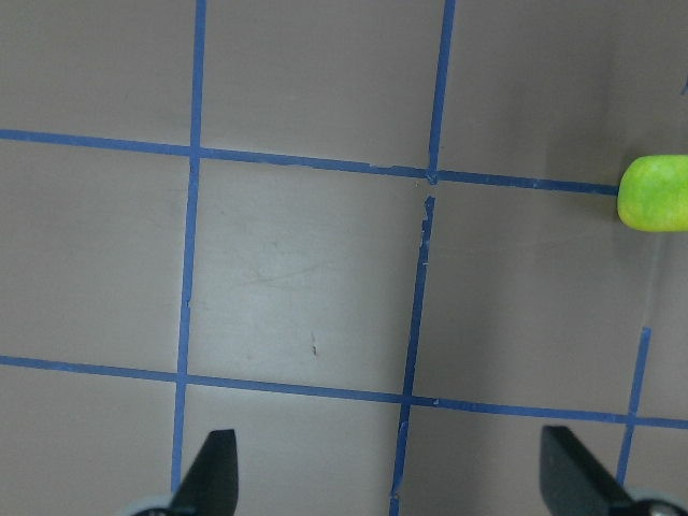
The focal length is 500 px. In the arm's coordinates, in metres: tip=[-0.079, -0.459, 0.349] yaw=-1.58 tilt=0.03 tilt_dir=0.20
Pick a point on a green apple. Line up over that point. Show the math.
Green apple: pixel (653, 188)
Spot straight below the gripper: (364, 286)
Offset right in the picture ≈ 0.253 m
Offset up in the picture ≈ 0.089 m
Picture right, in the arm's axes = (cos(yaw), sin(yaw)) = (cos(-1.58), sin(-1.58)) = (-0.009, -1.000)
Picture up, in the arm's axes = (-sin(yaw), cos(yaw)) = (1.000, -0.009)
Move = offset right × picture right + offset up × picture up = 0.253 × (-0.009, -1.000) + 0.089 × (1.000, -0.009) = (0.087, -0.254) m
Goal = tip + move = (-0.079, -0.459) + (0.087, -0.254) = (0.008, -0.713) m
Distance to move = √(0.087² + (-0.254)²) = 0.268 m
Lined up before moving (within 0.02 m)? 0.268 ≥ 0.02, so no
